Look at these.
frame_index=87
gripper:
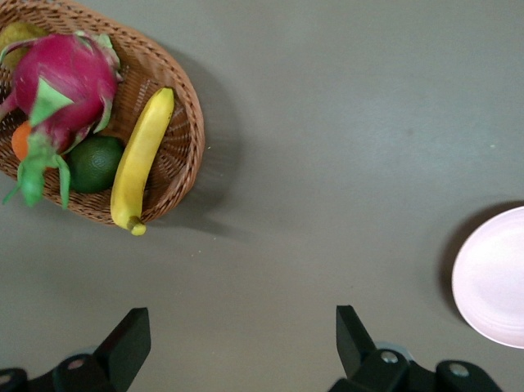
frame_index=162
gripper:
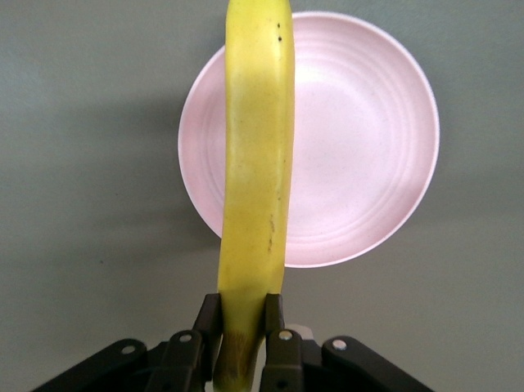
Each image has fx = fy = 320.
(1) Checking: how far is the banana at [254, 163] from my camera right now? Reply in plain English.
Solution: 0.150 m.
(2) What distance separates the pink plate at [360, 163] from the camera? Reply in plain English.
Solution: Estimated at 0.261 m.
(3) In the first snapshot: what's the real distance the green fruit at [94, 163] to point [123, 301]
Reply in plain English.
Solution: Close to 0.245 m.
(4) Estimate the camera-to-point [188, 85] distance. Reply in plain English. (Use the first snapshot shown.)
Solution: Depth: 0.374 m.
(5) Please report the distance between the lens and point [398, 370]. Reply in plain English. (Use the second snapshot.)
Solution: Depth: 0.097 m.
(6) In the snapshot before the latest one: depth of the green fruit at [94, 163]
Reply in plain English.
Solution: 0.400 m or so.
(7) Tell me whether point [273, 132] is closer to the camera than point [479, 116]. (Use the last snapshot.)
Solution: Yep.
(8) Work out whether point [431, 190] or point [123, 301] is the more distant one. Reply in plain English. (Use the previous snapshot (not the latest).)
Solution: Point [123, 301], it's more distant.
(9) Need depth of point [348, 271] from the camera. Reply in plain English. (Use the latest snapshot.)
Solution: About 0.308 m.
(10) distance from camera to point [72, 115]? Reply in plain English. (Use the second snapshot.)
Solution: Roughly 0.260 m from the viewpoint.
